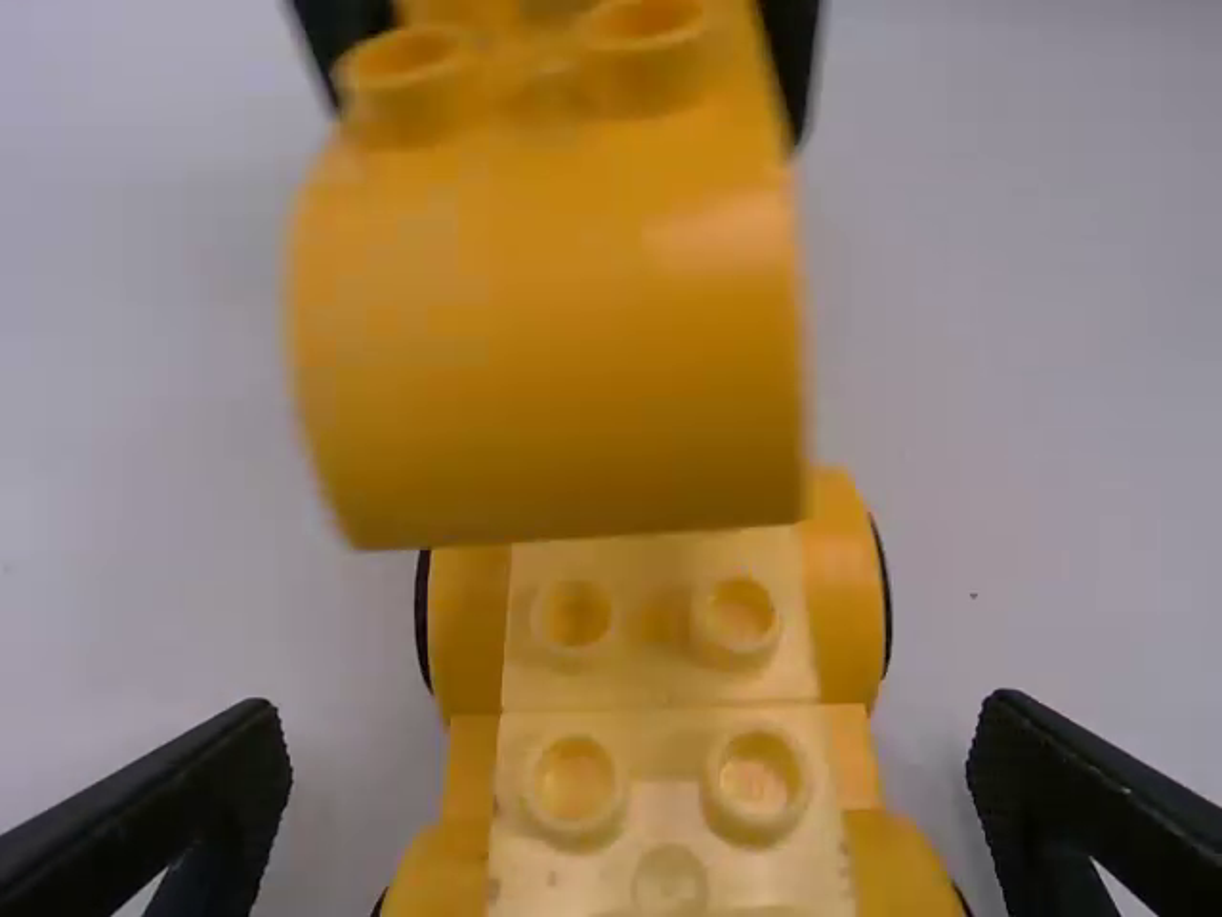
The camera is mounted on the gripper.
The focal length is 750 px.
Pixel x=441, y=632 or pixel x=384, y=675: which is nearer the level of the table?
Pixel x=384, y=675.
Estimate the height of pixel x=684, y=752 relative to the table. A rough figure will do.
0.04 m.
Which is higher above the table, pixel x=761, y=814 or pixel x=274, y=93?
Pixel x=761, y=814.
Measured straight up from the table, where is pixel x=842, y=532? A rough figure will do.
0.04 m.
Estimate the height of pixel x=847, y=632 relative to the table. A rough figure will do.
0.03 m.
